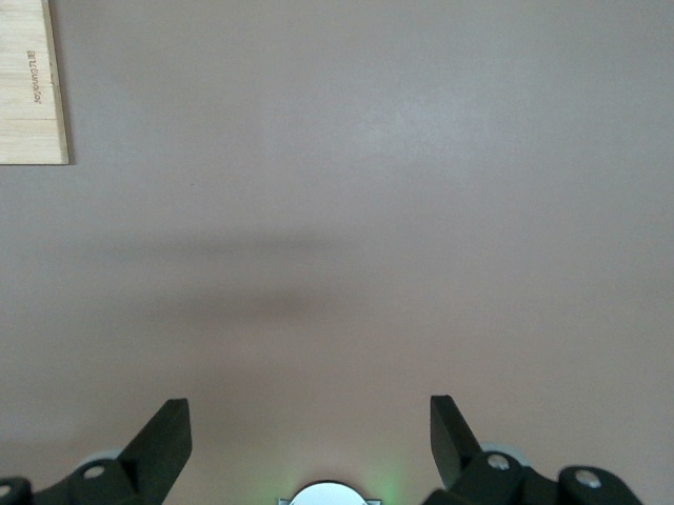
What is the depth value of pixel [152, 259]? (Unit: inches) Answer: The depth is 25.0 in.
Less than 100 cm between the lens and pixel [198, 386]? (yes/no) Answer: yes
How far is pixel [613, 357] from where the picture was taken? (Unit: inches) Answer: Maybe 25.7 in.
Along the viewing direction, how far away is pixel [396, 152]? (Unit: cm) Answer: Close to 59.9 cm.
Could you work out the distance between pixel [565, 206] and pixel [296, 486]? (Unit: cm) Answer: Roughly 64.1 cm.
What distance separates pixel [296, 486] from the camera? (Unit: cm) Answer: About 70.8 cm.
